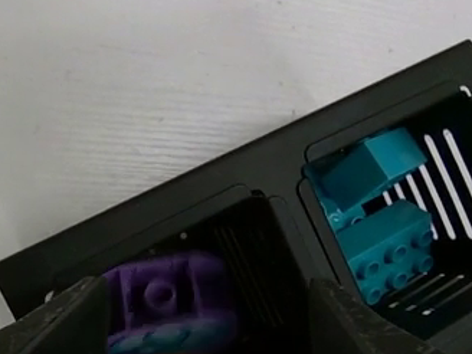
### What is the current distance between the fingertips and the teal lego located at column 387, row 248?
About 128 millimetres from the teal lego located at column 387, row 248.

